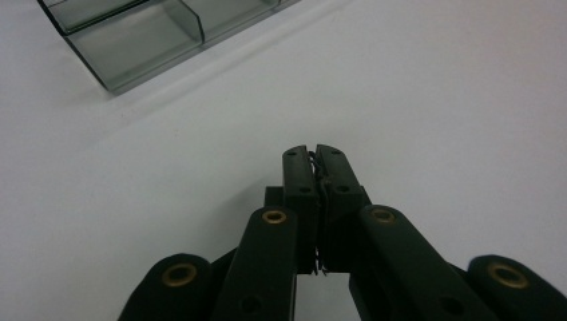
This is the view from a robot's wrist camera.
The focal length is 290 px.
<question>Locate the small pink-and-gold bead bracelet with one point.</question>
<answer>small pink-and-gold bead bracelet not visible</answer>
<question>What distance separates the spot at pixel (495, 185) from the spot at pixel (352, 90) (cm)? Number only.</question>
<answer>8.8</answer>
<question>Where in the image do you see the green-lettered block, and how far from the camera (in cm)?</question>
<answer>not found</answer>
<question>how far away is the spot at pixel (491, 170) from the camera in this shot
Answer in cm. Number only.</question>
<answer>14.5</answer>
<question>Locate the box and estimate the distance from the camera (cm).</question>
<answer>(134, 47), 15.1 centimetres</answer>
